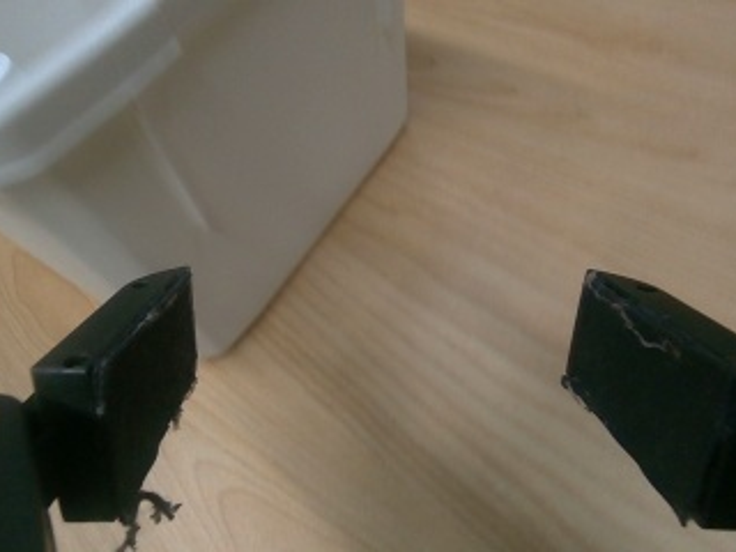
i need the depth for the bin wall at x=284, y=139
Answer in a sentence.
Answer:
The bin wall at x=284, y=139 sits about 0.166 meters away.
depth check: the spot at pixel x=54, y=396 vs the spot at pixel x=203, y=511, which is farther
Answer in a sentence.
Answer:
It would be the spot at pixel x=203, y=511.
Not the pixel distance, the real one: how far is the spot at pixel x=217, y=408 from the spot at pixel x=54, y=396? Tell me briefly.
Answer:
Best guess: 0.130 meters.
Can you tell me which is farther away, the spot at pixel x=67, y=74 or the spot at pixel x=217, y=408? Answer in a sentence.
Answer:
The spot at pixel x=217, y=408 sits farther back.
